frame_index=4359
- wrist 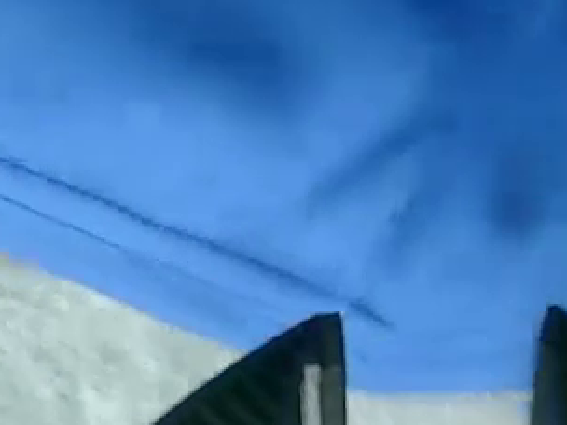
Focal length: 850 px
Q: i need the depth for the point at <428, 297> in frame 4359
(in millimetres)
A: around 153 mm
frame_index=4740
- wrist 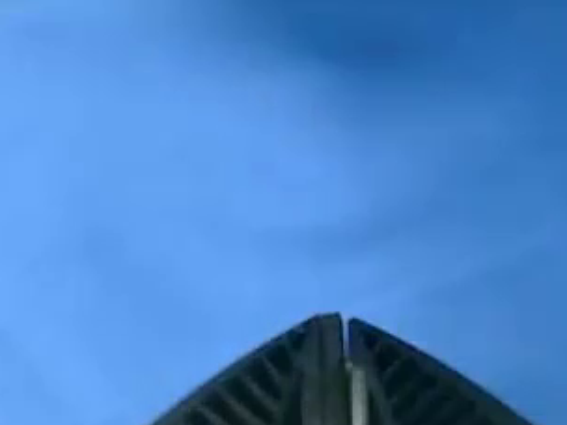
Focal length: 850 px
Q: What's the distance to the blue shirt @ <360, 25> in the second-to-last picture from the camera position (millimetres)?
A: around 132 mm
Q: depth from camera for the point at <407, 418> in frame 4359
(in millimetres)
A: around 175 mm
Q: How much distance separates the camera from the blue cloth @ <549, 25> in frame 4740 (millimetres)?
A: around 148 mm
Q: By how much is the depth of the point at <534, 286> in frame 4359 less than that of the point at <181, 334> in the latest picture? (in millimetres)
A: 32 mm
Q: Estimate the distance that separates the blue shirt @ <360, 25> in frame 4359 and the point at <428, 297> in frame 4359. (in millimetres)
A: around 51 mm
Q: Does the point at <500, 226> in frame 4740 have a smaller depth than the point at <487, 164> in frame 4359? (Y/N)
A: N
